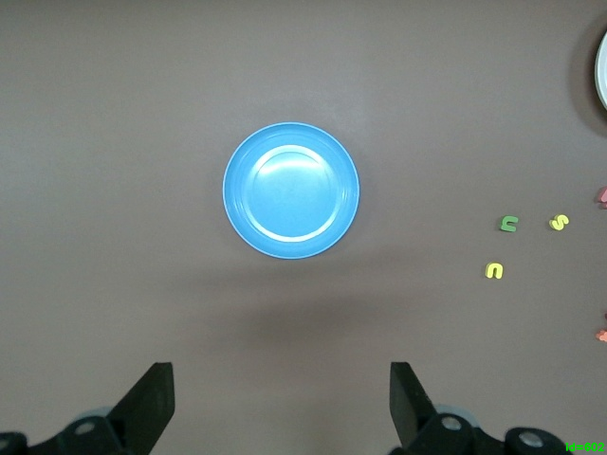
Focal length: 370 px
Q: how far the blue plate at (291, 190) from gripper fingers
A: Roughly 40.4 cm.
